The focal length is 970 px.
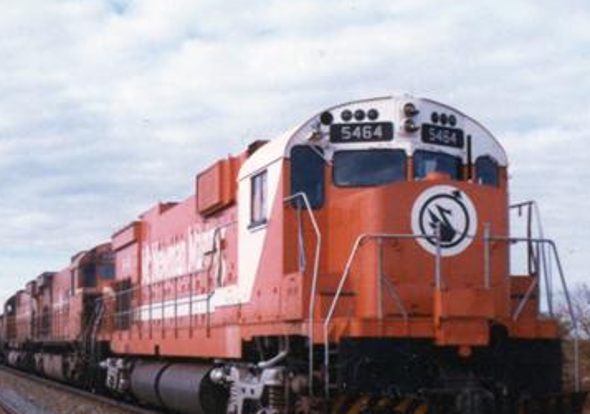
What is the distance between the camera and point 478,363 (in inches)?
389

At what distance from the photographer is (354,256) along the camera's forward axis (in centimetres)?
1024

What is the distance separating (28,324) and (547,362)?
92.5 feet

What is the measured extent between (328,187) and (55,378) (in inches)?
802

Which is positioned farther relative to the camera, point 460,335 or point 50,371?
point 50,371

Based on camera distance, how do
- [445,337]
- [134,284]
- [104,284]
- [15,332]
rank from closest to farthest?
[445,337], [134,284], [104,284], [15,332]

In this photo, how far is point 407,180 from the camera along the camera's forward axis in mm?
10628

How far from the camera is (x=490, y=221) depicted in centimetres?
1055

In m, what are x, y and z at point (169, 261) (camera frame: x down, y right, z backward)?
(0.95, -2.20, -16.92)

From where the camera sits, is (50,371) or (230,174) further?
(50,371)

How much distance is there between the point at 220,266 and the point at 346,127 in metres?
3.43

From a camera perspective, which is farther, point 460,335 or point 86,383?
point 86,383

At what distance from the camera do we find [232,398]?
1238 centimetres

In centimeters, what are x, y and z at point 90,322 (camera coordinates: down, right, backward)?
(289, -512, -2383)

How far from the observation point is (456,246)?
33.8 ft

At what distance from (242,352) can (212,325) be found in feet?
5.01

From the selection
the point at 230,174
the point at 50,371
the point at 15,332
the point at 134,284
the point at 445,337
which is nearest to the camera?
the point at 445,337

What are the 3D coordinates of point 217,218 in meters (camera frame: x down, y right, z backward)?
(0.17, -1.12, -14.00)

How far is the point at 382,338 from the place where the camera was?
952cm

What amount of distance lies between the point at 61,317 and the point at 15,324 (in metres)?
14.6

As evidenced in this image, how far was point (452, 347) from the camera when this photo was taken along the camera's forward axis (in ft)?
32.2

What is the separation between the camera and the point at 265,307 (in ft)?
37.1

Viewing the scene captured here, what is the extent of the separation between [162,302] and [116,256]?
5831 millimetres
